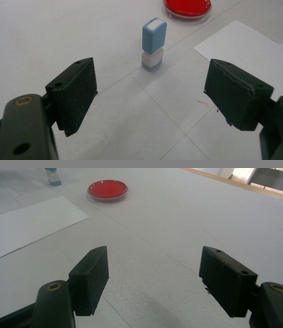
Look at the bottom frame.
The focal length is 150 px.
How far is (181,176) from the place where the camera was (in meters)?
0.374

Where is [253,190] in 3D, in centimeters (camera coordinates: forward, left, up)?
(36.6, -28.6, 14.6)

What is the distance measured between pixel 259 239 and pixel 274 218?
83 millimetres

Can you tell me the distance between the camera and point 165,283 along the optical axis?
6.24 inches

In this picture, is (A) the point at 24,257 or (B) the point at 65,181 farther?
(B) the point at 65,181

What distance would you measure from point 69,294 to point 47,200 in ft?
0.923

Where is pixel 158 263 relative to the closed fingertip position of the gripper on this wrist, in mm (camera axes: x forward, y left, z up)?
(65, -12, -13)

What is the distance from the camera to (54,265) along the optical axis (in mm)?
169

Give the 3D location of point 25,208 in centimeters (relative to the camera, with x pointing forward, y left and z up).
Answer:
(25.0, 20.1, 6.8)

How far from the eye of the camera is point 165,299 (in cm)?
14.6

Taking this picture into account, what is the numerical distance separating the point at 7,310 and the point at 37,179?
32.3 cm

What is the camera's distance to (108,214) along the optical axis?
0.247m

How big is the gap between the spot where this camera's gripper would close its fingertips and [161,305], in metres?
0.059

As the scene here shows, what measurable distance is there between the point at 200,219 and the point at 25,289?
256 mm

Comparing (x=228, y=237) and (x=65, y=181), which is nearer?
(x=228, y=237)

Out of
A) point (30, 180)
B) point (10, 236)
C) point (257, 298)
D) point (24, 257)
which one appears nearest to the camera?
point (257, 298)

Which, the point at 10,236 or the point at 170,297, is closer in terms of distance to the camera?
the point at 170,297

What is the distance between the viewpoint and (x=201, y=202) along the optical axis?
0.286 metres

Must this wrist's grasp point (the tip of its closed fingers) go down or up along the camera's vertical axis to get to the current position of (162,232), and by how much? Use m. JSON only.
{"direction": "up", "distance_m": 0.029}

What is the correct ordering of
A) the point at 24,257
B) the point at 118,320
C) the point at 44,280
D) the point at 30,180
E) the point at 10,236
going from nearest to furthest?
the point at 118,320, the point at 44,280, the point at 24,257, the point at 10,236, the point at 30,180

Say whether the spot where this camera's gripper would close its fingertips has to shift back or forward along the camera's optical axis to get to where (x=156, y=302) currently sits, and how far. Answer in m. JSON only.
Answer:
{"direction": "forward", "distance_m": 0.031}

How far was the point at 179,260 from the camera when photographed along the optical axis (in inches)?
7.13

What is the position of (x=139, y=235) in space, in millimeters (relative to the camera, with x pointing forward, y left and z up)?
(211, 2, 18)

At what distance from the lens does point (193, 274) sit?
0.168 meters

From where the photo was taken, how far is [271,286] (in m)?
0.062

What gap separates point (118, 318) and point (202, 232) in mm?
171

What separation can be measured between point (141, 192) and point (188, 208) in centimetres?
10.5
